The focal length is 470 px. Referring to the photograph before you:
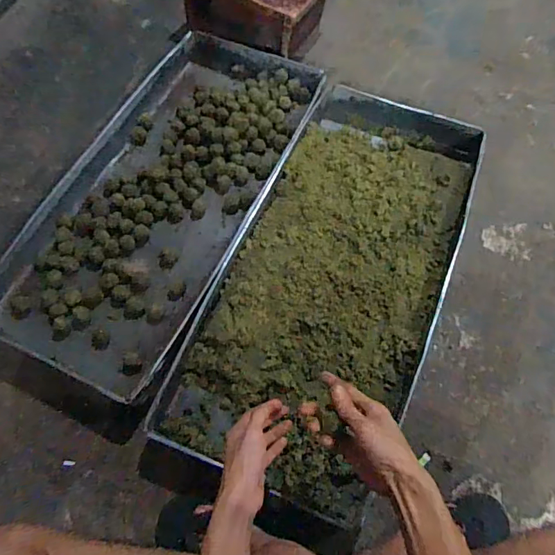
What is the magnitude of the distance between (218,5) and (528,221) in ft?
2.809

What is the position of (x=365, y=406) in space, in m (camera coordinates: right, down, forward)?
(0.107, 0.158, 0.570)

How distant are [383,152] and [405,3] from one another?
55.9cm

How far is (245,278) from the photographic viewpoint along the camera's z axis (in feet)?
2.757

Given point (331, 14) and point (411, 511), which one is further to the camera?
point (331, 14)

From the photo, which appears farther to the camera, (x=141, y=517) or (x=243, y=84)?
(x=243, y=84)

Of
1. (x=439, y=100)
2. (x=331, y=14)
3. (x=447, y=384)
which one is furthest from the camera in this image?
(x=331, y=14)

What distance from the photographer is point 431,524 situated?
47.7cm

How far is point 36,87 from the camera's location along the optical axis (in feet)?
3.588

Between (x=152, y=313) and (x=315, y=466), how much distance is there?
0.386 metres

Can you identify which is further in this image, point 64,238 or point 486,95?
point 486,95

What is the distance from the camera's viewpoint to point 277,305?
2.703 feet

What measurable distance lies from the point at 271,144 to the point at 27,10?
29.49 inches

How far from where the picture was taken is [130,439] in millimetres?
757

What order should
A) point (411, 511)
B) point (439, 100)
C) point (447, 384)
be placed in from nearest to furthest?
1. point (411, 511)
2. point (447, 384)
3. point (439, 100)

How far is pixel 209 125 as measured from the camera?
98.9cm

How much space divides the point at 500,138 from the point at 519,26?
48.4 cm

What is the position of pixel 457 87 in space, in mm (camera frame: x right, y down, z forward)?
(418, -442, 1087)

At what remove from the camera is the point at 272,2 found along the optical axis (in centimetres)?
103.1

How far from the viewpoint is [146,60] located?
3.879 ft

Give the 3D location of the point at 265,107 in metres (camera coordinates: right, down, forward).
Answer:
(-0.027, -0.374, 1.030)

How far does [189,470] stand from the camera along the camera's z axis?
728 mm

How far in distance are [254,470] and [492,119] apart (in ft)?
3.019
